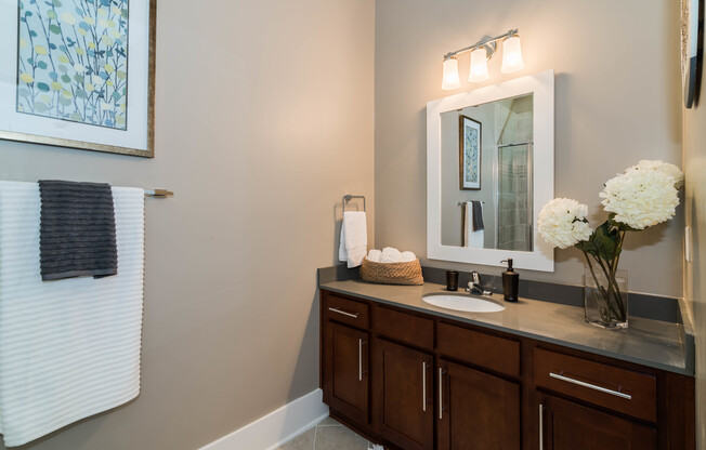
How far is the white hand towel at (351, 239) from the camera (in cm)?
214.3
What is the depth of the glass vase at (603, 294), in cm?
130.0
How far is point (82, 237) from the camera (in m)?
1.122
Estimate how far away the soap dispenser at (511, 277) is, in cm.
166.3
